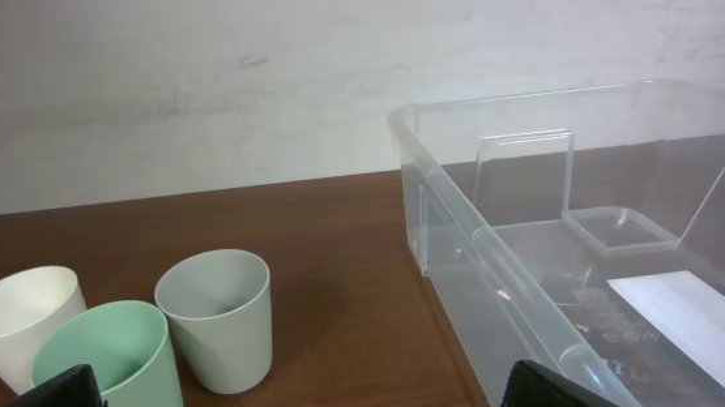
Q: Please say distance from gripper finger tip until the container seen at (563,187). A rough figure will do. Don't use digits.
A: Four hundred forty-two millimetres.
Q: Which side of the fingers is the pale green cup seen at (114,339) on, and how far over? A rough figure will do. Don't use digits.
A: Left: one hundred thirty millimetres.
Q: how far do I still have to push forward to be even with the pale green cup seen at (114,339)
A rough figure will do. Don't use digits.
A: One hundred fifty-one millimetres.
